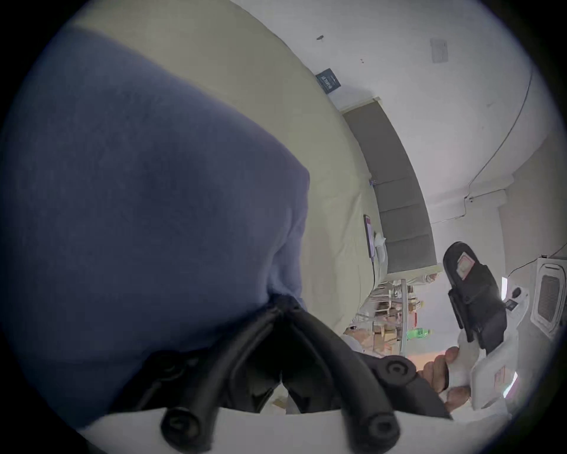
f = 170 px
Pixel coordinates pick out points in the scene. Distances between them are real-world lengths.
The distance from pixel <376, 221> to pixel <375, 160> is 0.39 m.
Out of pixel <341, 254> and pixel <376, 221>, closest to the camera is pixel <341, 254>.
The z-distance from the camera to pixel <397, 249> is 0.73 m.
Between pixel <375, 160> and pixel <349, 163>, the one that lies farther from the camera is pixel <375, 160>.
